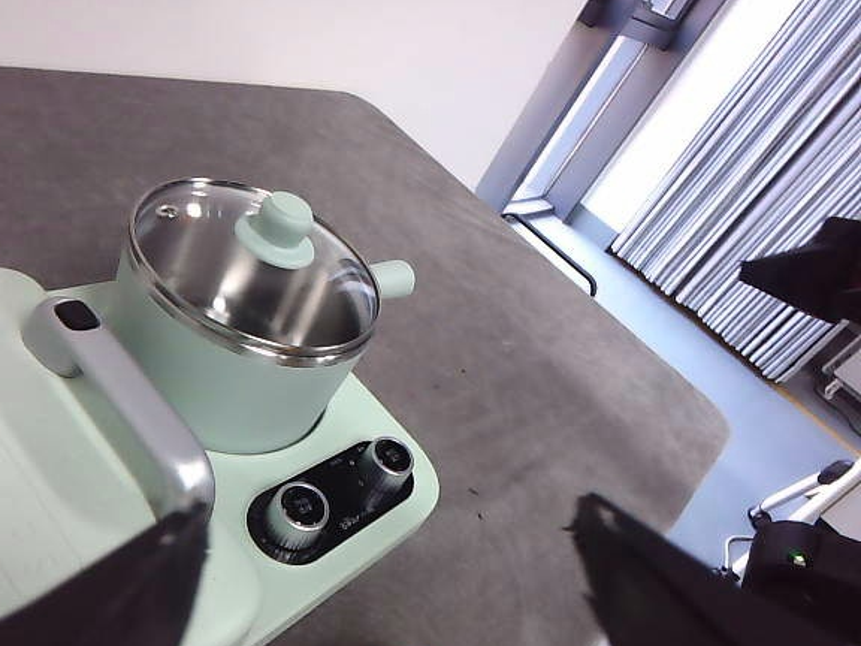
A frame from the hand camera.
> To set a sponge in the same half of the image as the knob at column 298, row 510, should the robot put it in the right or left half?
left
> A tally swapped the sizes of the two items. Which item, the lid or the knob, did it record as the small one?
the lid
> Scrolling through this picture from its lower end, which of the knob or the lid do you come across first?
the knob
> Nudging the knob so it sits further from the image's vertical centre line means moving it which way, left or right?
left
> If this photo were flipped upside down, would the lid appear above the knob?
no
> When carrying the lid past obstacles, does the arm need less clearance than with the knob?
no
